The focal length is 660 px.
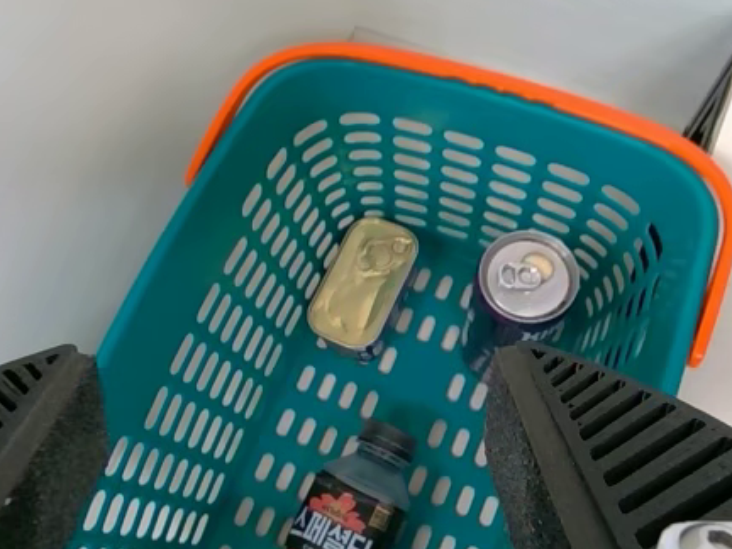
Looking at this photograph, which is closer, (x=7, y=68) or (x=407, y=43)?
(x=7, y=68)

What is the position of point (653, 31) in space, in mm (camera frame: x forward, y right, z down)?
(500, 211, -179)

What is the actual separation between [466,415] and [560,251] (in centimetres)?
17.4

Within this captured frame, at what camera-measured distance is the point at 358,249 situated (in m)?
0.500

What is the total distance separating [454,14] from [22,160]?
0.368 m

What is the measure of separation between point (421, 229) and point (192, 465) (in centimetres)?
25.0

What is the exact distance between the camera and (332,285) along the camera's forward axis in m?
0.489

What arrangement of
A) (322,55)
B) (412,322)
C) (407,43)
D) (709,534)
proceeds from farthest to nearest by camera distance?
(407,43)
(412,322)
(322,55)
(709,534)

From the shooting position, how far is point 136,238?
47.6 cm

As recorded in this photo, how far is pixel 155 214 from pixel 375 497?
25.6cm

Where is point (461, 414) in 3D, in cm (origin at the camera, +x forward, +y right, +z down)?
(49.7, 7.2, 10.5)

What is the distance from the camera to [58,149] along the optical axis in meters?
0.397

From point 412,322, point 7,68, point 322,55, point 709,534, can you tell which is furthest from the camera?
point 412,322

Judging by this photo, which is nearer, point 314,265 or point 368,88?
point 368,88

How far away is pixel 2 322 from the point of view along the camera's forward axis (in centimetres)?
39.9

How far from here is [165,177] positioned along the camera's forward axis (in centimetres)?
48.4

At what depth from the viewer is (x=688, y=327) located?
300mm

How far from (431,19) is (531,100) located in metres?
0.242

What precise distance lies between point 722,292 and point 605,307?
0.138 metres

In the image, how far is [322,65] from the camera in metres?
0.399

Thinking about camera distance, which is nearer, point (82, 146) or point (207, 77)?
point (82, 146)

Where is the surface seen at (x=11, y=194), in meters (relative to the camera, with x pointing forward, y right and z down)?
(0.379, -0.208, -0.047)

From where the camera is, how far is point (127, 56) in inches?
16.37
